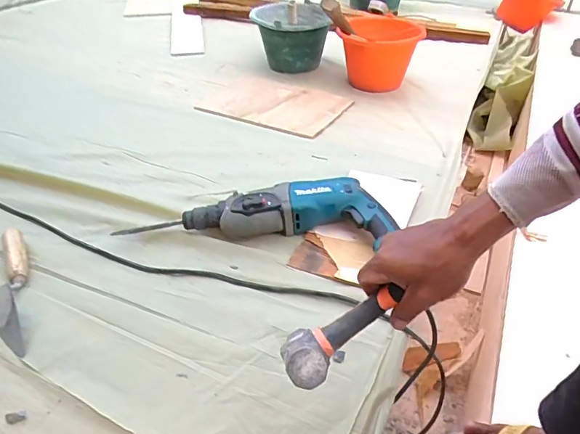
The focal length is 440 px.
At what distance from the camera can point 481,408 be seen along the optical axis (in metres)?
0.761

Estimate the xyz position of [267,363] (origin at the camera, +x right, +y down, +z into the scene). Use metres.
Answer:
(-0.032, 0.207, 0.626)

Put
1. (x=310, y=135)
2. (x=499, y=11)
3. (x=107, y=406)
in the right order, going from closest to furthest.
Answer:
(x=107, y=406), (x=310, y=135), (x=499, y=11)

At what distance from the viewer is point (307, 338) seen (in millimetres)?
434

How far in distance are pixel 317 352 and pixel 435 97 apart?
1194 mm

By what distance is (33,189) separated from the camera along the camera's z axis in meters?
0.976

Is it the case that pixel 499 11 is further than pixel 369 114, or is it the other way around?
pixel 499 11

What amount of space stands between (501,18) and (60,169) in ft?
6.845

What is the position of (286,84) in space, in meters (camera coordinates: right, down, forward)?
(-0.013, -0.420, 1.405)

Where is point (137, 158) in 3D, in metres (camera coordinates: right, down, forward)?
(-0.371, -0.143, 1.083)

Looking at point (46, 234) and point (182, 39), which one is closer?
point (46, 234)

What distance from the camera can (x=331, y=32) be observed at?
5.685 ft

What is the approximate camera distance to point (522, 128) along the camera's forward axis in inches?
58.31

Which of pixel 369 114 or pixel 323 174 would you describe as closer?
pixel 323 174

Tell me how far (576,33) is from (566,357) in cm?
157.7

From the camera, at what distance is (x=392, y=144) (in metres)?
1.128

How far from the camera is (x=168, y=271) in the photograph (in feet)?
2.537

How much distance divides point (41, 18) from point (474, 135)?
1.926 m

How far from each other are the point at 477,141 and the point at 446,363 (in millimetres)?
1028

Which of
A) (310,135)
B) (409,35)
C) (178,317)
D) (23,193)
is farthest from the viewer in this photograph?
(409,35)

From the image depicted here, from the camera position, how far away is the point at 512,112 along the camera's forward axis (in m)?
1.633

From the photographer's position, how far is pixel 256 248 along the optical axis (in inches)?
31.80

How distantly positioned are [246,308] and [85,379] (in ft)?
0.802
